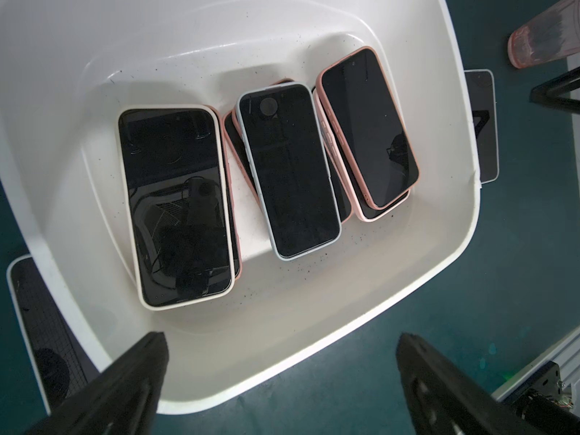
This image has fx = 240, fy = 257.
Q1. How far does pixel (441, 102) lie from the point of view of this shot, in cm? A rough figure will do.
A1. 25cm or so.

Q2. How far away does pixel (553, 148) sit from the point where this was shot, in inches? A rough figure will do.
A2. Its depth is about 17in.

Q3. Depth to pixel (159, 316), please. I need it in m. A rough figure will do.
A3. I'd estimate 0.21m.

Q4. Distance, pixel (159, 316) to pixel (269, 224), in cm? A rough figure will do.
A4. Roughly 12cm in a straight line.

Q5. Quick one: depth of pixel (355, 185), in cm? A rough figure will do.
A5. Looks like 26cm.

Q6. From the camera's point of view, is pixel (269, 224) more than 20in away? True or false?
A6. False.

